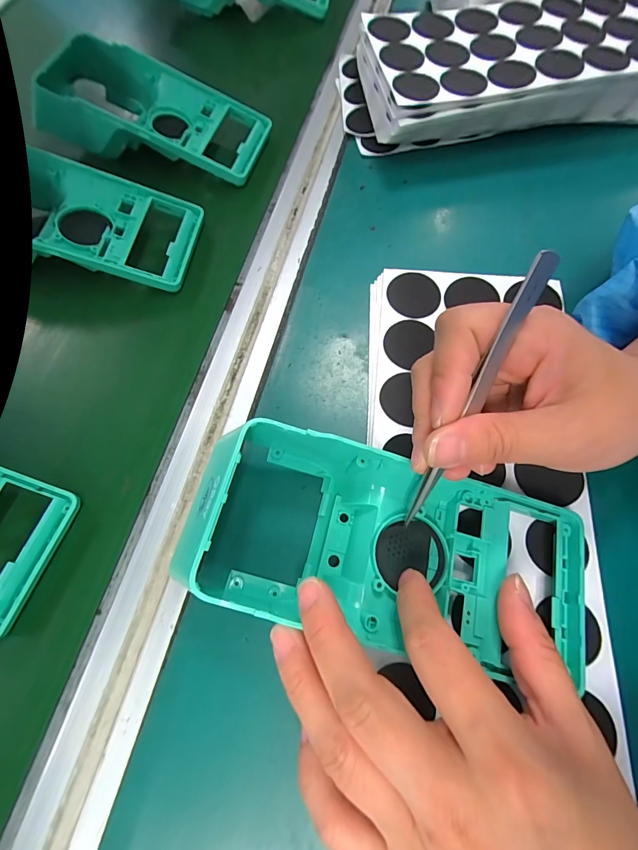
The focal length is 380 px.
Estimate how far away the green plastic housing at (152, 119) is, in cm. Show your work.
Endpoints: (40, 69), (253, 168)
True size ≈ 19.7 cm
Size in pixels = sqrt((253 - 40)^2 + (168 - 69)^2) = 235 px
Depth = focal length * true size / size in pixels = 380 * 19.7 / 235 = 31.9 cm
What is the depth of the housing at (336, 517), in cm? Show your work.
Endpoints: (192, 503), (584, 610)
True size ≈ 18.7 cm
Size in pixels = sqrt((584 - 192)^2 + (610 - 503)^2) = 406 px
Depth = focal length * true size / size in pixels = 380 * 18.7 / 406 = 17.5 cm
